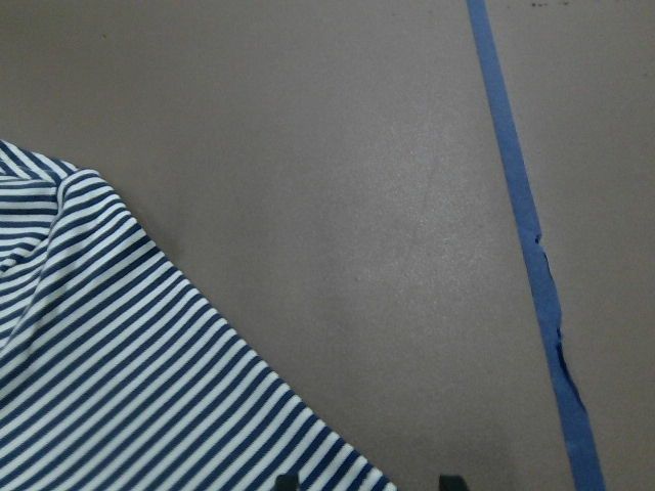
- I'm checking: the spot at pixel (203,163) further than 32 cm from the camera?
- nope
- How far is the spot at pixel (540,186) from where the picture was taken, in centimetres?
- Maybe 21.5 cm.
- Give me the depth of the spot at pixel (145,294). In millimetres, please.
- 200 mm from the camera.
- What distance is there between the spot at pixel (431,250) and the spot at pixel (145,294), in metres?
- approx 0.123 m
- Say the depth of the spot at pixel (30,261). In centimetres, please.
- I'd estimate 21.0 cm.
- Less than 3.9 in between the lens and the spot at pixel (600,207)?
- nope
